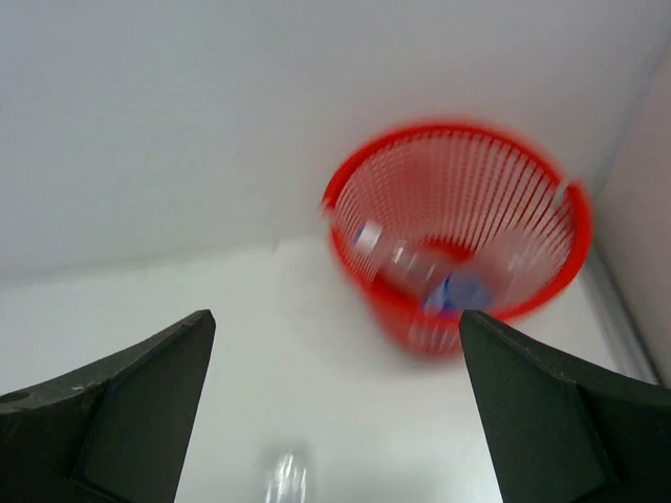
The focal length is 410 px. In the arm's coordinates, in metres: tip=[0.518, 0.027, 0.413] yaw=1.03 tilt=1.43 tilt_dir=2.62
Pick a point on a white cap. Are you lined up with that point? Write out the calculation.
White cap: at (367, 238)
Going straight down, the gripper lands at: (394, 463)
Error right in the image ≈ -0.007 m
Error up in the image ≈ 0.229 m
Image right, in the arm's axes = (cos(yaw), sin(yaw)) = (cos(1.03), sin(1.03)) = (0.515, 0.857)
Image up, in the arm's axes = (-sin(yaw), cos(yaw)) = (-0.857, 0.515)
Move = error right × image right + error up × image up = -0.007 × (0.515, 0.857) + 0.229 × (-0.857, 0.515) = (-0.200, 0.112) m
New position = tip + move = (0.518, 0.027) + (-0.200, 0.112) = (0.318, 0.139) m
Length of the move = √((-0.200)² + 0.112²) = 0.229 m
Lined up (within 0.02 m)? 0.229 ≥ 0.02, so no
